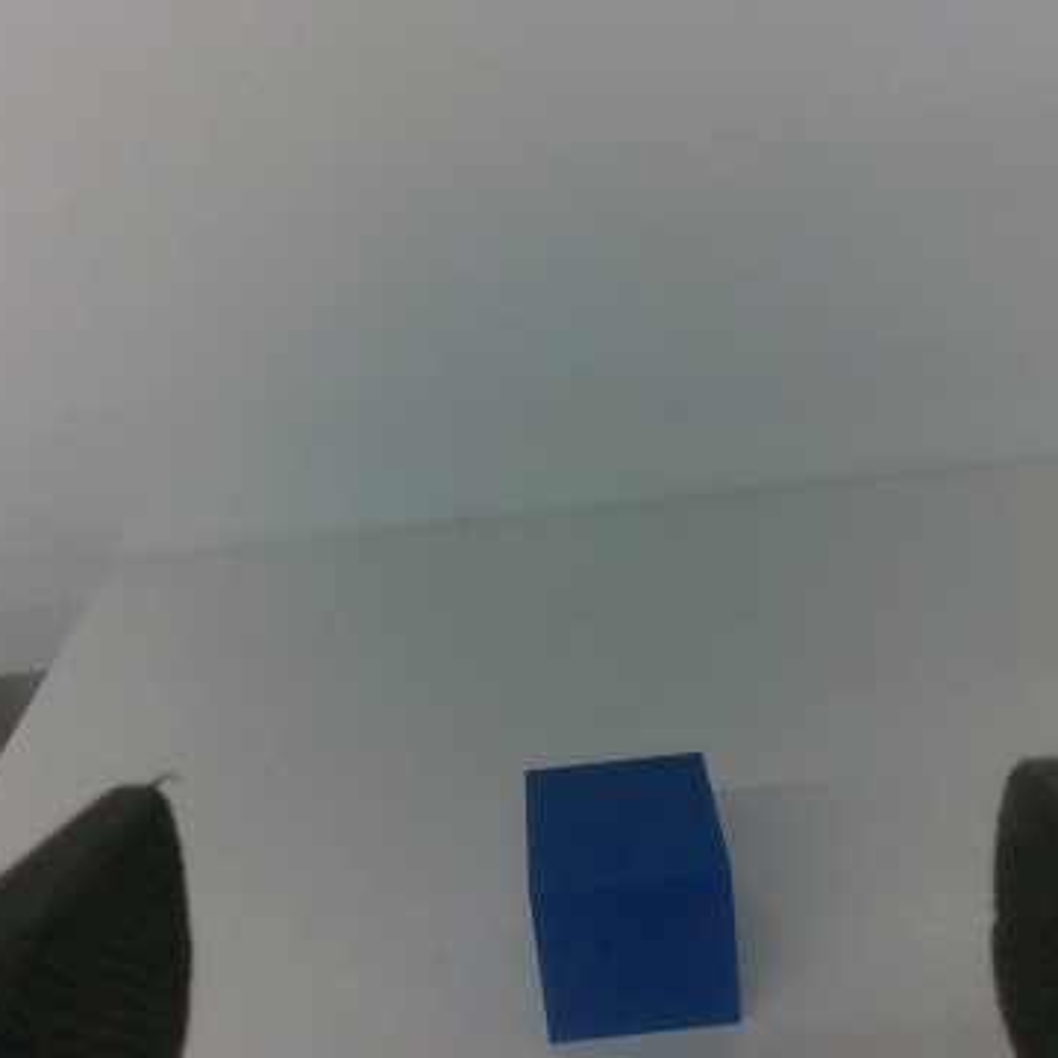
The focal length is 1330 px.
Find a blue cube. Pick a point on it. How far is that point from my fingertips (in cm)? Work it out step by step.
Where the fingertips would meet: pixel (603, 855), depth ≈ 11.9 cm
Blue cube: pixel (627, 894), depth ≈ 31.9 cm
Ahead = object depth − fingertip depth = 31.9 − 11.9 = 20.0 cm
Right of the fingertips ≈ 1.2 cm
Down from the fingertips ≈ 5.7 cm
Distance = √(ahead² + right² + down²) = √(20.0² + 1.2² + 5.7²) = 20.8 cm
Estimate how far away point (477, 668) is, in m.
0.53
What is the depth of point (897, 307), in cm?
61.3
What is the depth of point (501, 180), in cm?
58.3
